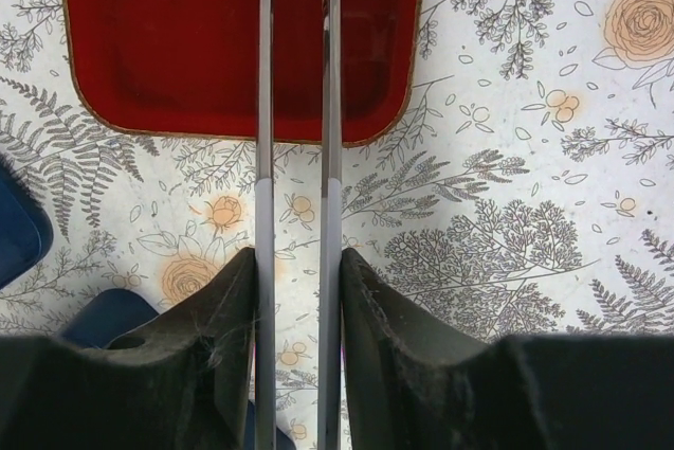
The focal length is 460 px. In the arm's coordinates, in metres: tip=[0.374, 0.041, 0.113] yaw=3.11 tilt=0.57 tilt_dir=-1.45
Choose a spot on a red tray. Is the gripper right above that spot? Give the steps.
Red tray: at (160, 0)
Where the gripper would land: (320, 172)
Gap right in the picture ≈ -0.081 m
Gap up in the picture ≈ 0.088 m
Picture right, in the arm's axes = (cos(yaw), sin(yaw)) = (cos(3.11), sin(3.11)) = (-1.000, 0.032)
Picture up, in the arm's axes = (-sin(yaw), cos(yaw)) = (-0.032, -1.000)
Move = gap right × picture right + gap up × picture up = -0.081 × (-1.000, 0.032) + 0.088 × (-0.032, -1.000) = (0.078, -0.091) m
New position = tip + move = (0.374, 0.041) + (0.078, -0.091) = (0.452, -0.050) m
Distance to move = √(0.078² + (-0.091)²) = 0.120 m
Lined up (within 0.02 m)? 0.120 ≥ 0.02, so no
